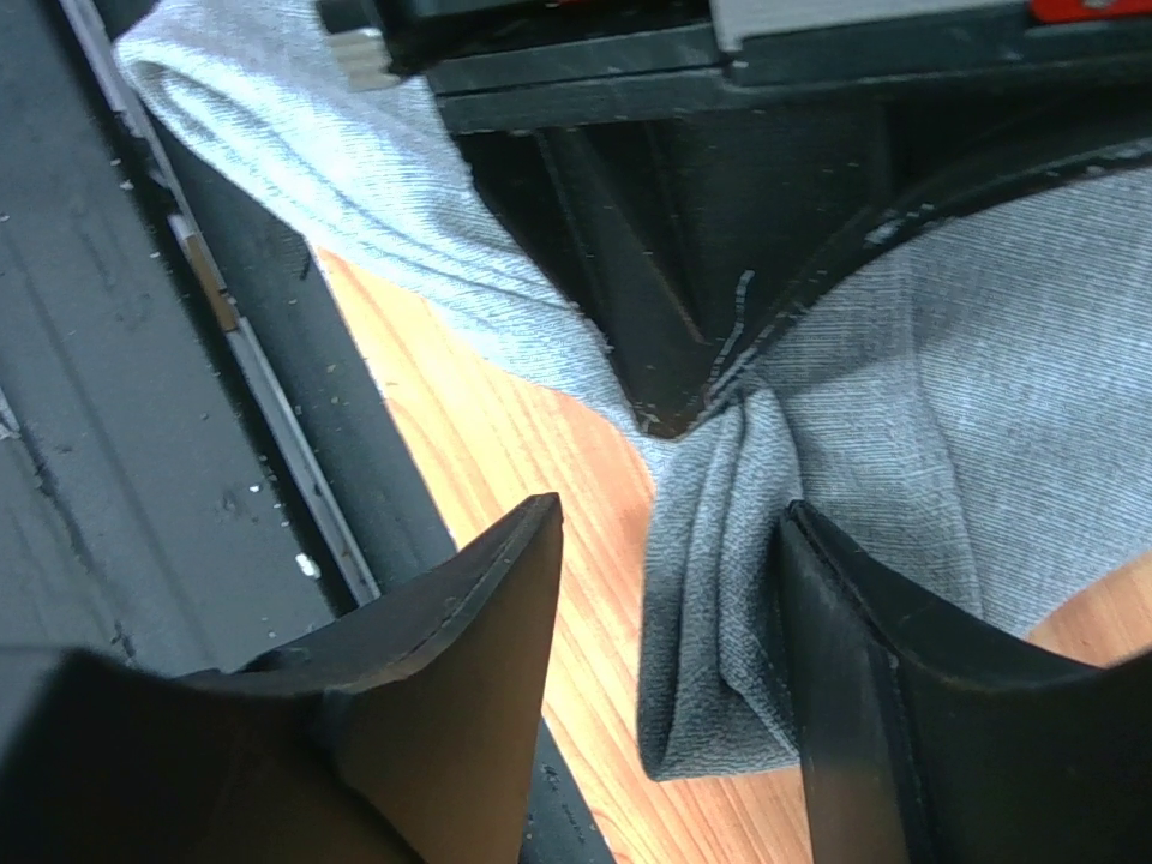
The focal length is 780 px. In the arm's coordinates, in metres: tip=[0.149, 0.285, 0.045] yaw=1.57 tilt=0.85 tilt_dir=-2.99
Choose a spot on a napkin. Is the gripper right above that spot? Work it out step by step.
Napkin: pixel (1081, 324)
Going straight down, the gripper lands at: (667, 515)
Gap right in the picture ≈ 0.082 m
Gap up in the picture ≈ 0.037 m
Picture right, in the arm's axes = (cos(yaw), sin(yaw)) = (cos(1.57), sin(1.57)) = (0.001, 1.000)
Picture up, in the arm's axes = (-sin(yaw), cos(yaw)) = (-1.000, 0.001)
Move = gap right × picture right + gap up × picture up = 0.082 × (0.001, 1.000) + 0.037 × (-1.000, 0.001) = (-0.037, 0.082) m
Goal = tip + move = (0.149, 0.285) + (-0.037, 0.082) = (0.112, 0.367) m
Distance to move = √((-0.037)² + 0.082²) = 0.090 m
Lined up (within 0.02 m)? 0.090 ≥ 0.02, so no
